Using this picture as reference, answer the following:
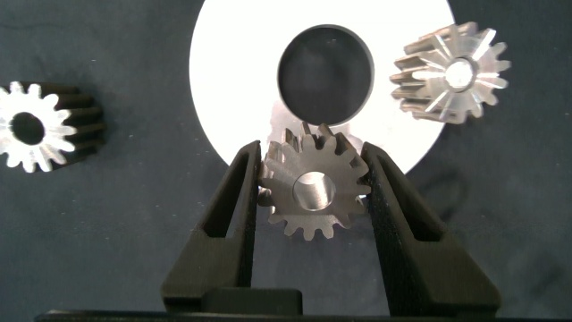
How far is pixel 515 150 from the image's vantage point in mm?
169

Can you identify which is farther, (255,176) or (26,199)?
(26,199)

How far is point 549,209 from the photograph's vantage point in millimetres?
179

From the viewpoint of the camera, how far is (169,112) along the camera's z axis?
154 millimetres

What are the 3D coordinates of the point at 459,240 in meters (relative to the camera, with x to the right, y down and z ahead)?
(0.109, 0.050, 0.181)

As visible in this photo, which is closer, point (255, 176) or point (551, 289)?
point (255, 176)

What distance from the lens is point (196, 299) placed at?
0.210ft

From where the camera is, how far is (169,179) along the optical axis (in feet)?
0.53

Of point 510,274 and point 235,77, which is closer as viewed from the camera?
point 235,77

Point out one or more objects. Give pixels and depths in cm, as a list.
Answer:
- silvery planetary gear (315,195): 11.2 cm
- white carrier disc (232,72): 14.5 cm

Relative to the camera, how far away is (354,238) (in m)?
0.18

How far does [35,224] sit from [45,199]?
17 mm

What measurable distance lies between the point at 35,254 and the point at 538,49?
308mm

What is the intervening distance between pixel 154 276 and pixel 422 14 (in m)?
0.21

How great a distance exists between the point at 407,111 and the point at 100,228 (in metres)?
0.18

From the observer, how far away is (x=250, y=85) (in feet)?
0.48

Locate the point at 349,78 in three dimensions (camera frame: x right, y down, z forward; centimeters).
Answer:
(3.4, -4.4, 15.3)

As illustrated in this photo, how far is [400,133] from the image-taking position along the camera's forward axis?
153mm
